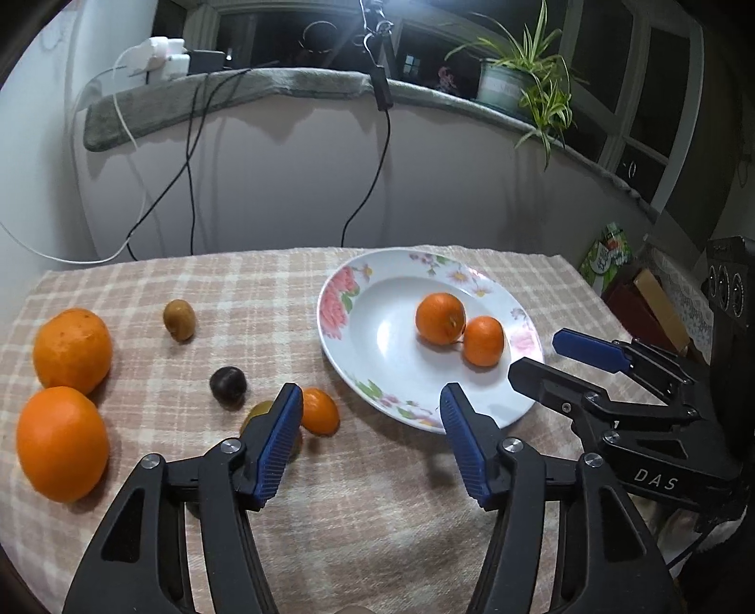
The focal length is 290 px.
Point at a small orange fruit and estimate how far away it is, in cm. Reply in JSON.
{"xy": [439, 318], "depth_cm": 20.2}
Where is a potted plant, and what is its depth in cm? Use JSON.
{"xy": [528, 97], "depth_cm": 28.3}
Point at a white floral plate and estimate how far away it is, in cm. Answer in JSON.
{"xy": [368, 301], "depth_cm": 23.4}
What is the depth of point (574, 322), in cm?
29.7
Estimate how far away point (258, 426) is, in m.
0.087
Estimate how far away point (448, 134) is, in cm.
38.4
